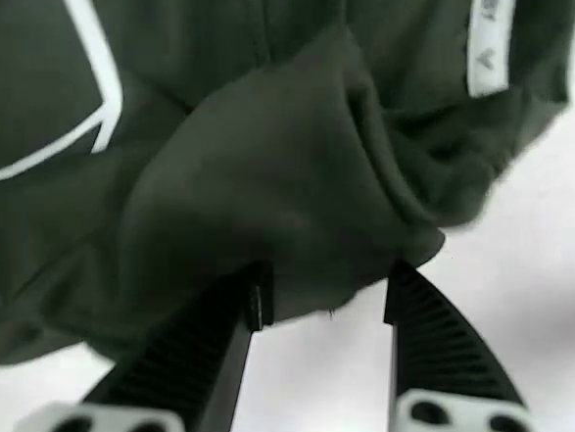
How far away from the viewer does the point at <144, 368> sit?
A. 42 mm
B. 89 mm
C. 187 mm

B

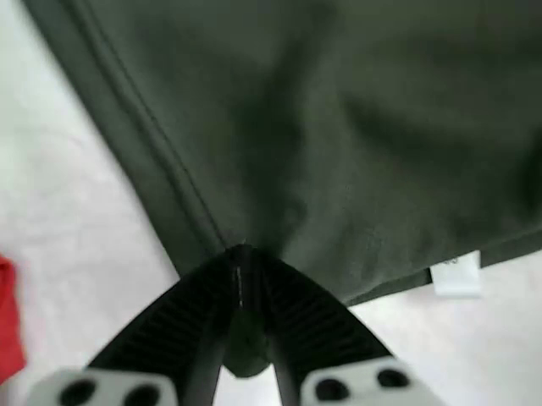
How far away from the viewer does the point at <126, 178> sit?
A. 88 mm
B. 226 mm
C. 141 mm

C

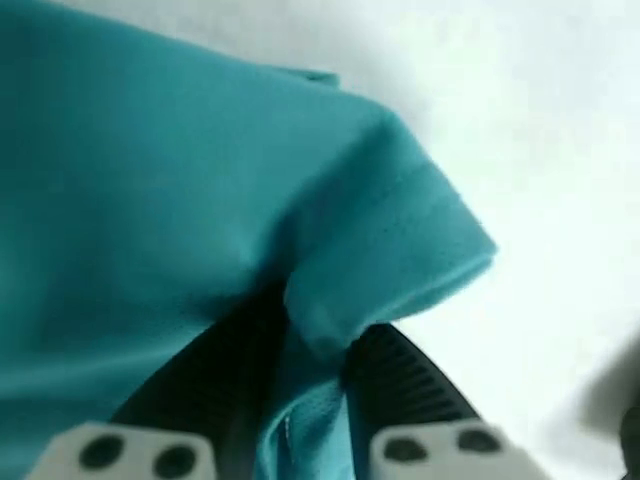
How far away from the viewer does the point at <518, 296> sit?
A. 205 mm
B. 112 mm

B

